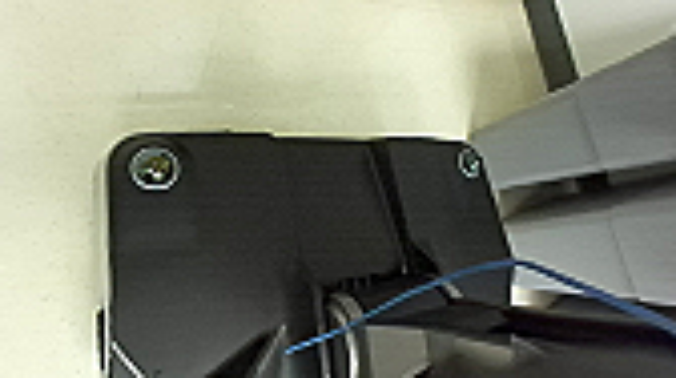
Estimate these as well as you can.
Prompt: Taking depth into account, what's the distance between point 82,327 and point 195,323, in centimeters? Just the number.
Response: 33.2

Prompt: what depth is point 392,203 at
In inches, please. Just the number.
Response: 24.3

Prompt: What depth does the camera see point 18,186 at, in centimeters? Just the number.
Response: 62.2

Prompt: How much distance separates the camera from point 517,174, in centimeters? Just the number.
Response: 103.9

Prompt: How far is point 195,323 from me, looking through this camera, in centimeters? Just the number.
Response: 43.0

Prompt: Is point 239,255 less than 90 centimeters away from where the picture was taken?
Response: yes

